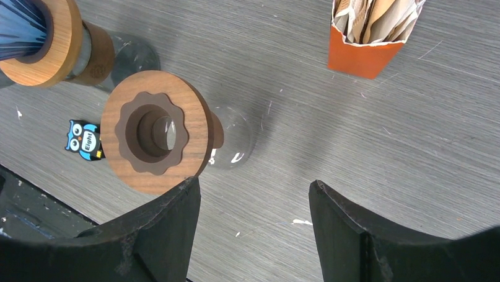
> To center the gripper on the orange box at [360, 60], go left or right?
Right, as far as I can tell.
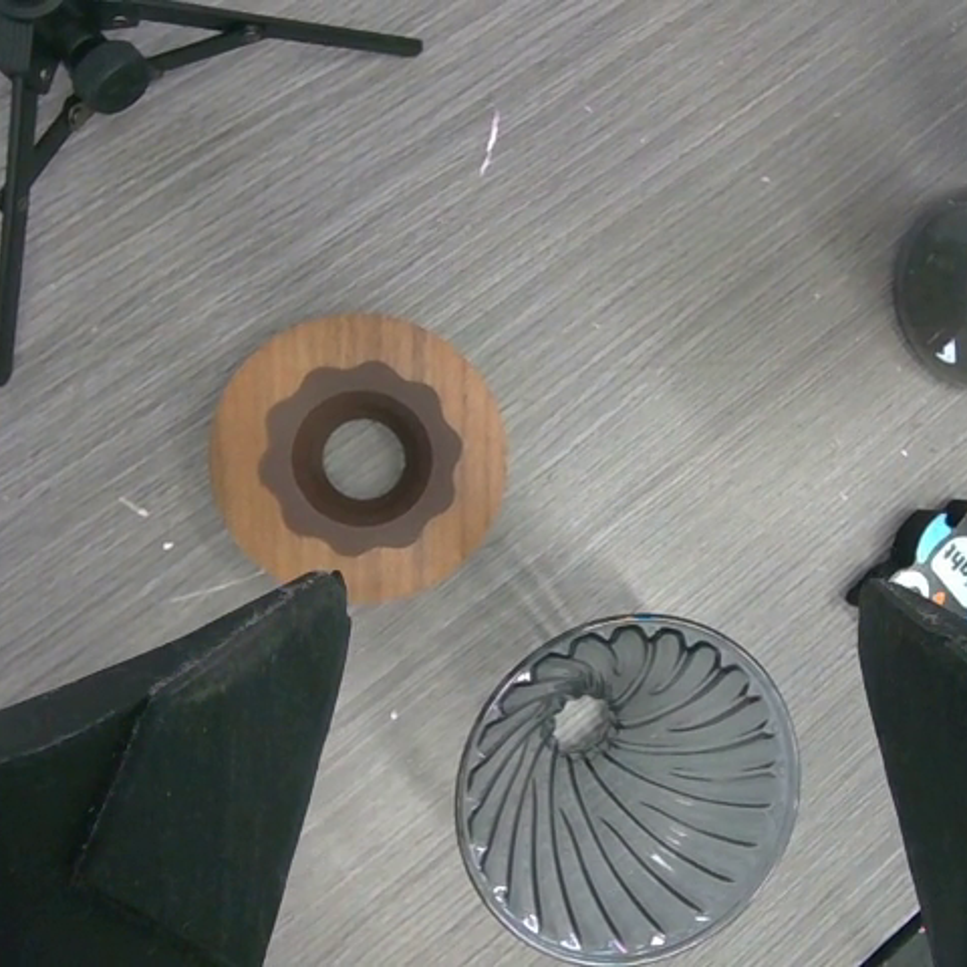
> To center the gripper on the tripod at [107, 69], go left or right?
Left, as far as I can tell.
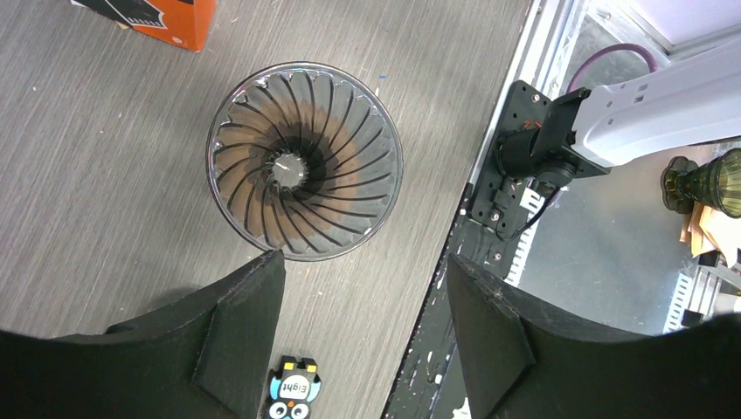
> To center the gripper on the orange box at [173, 21], go left or right?
Left, as far as I can tell.
